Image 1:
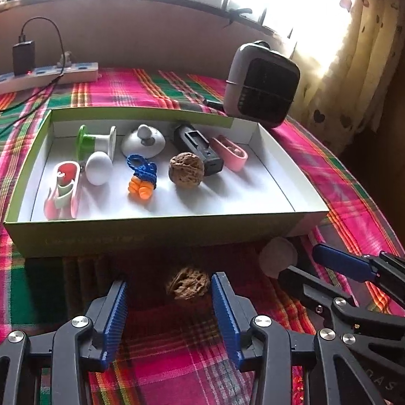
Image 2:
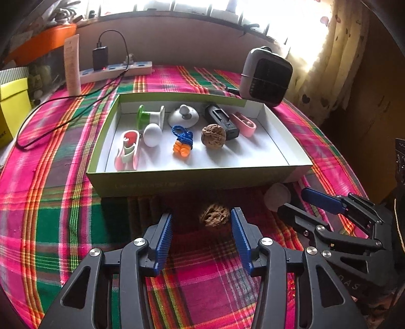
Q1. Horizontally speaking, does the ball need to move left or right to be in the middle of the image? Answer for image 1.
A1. Left.

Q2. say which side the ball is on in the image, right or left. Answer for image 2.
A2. Right.

